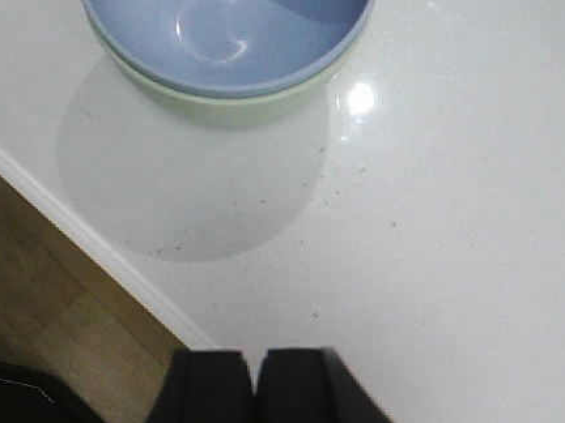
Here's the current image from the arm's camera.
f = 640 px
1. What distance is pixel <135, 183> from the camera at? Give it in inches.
about 12.5 in
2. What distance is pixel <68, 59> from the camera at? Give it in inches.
about 13.6 in
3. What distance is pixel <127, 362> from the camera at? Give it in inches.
about 41.7 in
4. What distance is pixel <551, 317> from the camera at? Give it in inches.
about 11.8 in
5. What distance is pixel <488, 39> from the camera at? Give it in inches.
about 14.0 in
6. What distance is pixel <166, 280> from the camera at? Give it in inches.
about 11.8 in
